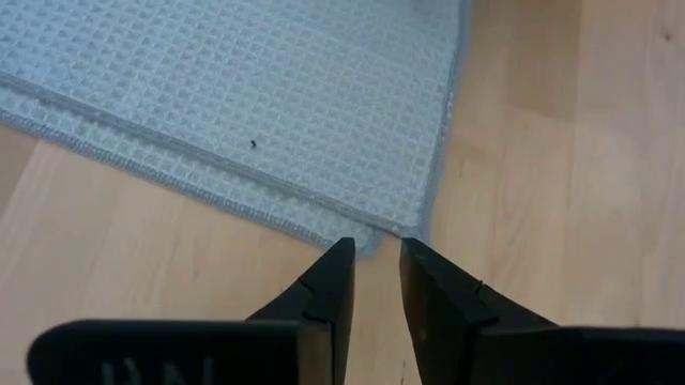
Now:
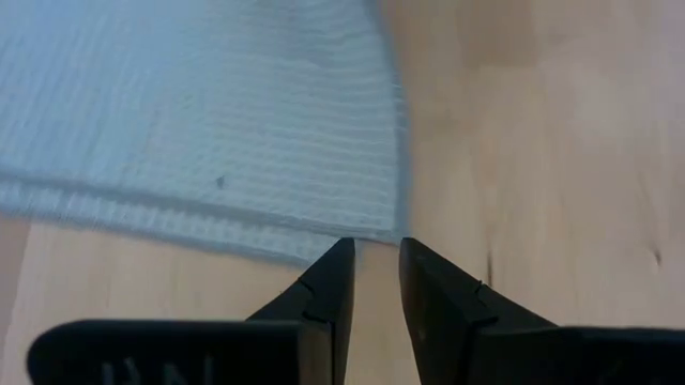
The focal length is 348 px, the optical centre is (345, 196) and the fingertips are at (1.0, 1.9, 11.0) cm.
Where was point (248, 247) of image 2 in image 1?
[271, 215]
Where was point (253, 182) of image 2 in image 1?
[287, 151]
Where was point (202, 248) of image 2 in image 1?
[223, 208]
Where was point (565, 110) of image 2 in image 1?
[589, 163]
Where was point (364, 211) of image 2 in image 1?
[391, 203]
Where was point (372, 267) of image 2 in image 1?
[387, 260]
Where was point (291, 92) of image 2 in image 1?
[341, 72]
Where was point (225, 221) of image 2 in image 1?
[251, 185]
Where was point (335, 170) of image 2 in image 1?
[370, 158]
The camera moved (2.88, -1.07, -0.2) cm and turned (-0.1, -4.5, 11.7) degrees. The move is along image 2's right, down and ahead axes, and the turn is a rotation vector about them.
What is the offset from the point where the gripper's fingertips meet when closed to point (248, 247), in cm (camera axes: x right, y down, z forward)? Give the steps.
Same point in image 1: (271, 215)
Lens distortion: small
Without the rotation = (271, 215) rotated by (0.1, 4.5, -11.7) degrees = (304, 226)
Disparity in x = 304 - 248 = 56 px
Pixels from centre = 304 - 345 = -41 px
Depth = (focal length · move right - pixels from centre · move ahead) / disparity = (348 · 2.88 - (-41) · (-0.2)) / 56 = (1002.24 - 8.2) / 56 = 994.04 / 56 = 17.8 cm
Right of the camera = (x - centre x) · depth / focal length = (248 - 345) · 17.8 / 348 = -5.0 cm
Down from the camera = (y - centre y) · depth / focal length = (247 - 196) · 17.8 / 348 = 2.6 cm
From the fingertips = (right, down, depth) - fingertips = (-5.0, 2.6, 17.8) - (1.0, 1.9, 11.0) = (-6.0, 0.7, 6.8) cm
Would the fingertips close on that exact spot? no
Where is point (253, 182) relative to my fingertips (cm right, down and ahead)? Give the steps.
Same point in image 1: (287, 151)
Lens distortion: small
Without the rotation = (287, 151) rotated by (0.1, 4.5, -11.7) degrees = (307, 161)
Disparity in x = 307 - 253 = 54 px
Pixels from centre = 307 - 345 = -38 px
Depth = (focal length · move right - pixels from centre · move ahead) / disparity = (348 · 2.88 - (-38) · (-0.2)) / 54 = (1002.24 - 7.6) / 54 = 994.64 / 54 = 18.4 cm
Right of the camera = (x - centre x) · depth / focal length = (253 - 345) · 18.4 / 348 = -4.9 cm
Down from the camera = (y - centre y) · depth / focal length = (182 - 196) · 18.4 / 348 = -0.7 cm
From the fingertips = (right, down, depth) - fingertips = (-4.9, -0.7, 18.4) - (1.0, 1.9, 11.0) = (-5.9, -2.6, 7.4) cm
Would the fingertips close on that exact spot? no
